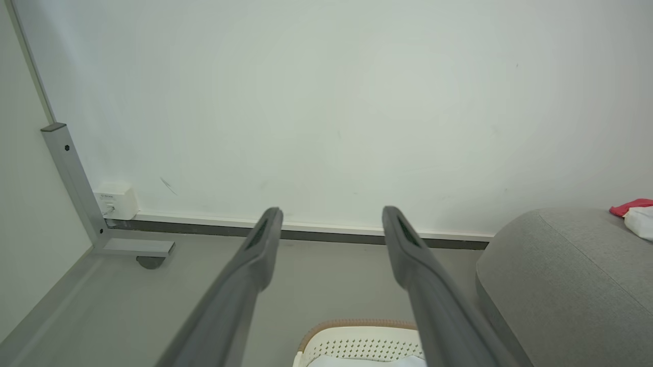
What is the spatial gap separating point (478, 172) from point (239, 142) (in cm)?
69.0

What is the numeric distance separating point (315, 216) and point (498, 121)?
58.1cm

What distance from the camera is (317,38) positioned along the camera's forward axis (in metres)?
0.536

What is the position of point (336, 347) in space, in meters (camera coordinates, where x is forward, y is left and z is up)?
(0.474, -0.019, -0.293)

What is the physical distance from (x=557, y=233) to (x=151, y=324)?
2.905 ft

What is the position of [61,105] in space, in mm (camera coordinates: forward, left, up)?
(569, 648, 223)

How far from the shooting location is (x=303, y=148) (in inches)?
26.19

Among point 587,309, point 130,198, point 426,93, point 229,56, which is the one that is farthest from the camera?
point 130,198

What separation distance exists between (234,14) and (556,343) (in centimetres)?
89.0

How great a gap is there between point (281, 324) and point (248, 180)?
0.389 m

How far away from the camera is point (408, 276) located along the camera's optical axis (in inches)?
3.10

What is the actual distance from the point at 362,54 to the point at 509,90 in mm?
390

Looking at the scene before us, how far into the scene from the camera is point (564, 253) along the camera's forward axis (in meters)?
0.450

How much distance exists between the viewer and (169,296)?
60.4cm

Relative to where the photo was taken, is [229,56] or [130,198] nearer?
[229,56]

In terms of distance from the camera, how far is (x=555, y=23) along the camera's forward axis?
1.743ft

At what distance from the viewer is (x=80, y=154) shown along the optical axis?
637mm

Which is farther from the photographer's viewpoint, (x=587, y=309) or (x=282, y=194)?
(x=282, y=194)

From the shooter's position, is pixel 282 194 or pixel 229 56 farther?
pixel 282 194

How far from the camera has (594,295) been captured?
0.385 metres

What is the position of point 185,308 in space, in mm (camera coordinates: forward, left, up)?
(586, 338, -271)

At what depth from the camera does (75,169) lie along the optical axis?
505 mm

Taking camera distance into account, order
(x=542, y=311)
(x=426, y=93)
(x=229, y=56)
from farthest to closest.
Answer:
(x=426, y=93)
(x=229, y=56)
(x=542, y=311)
